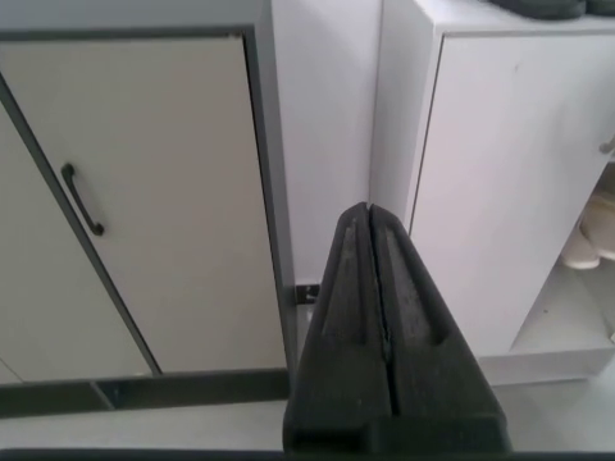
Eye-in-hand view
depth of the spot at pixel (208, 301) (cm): 67.9
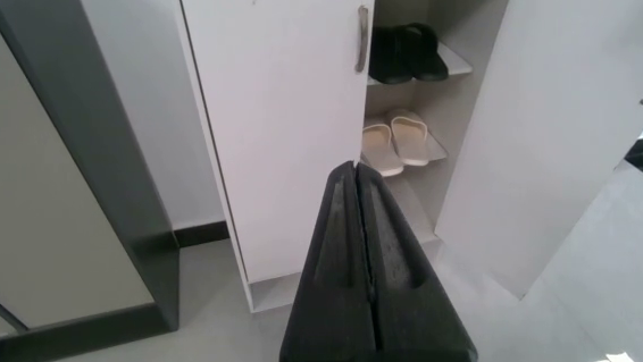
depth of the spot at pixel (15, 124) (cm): 48.6
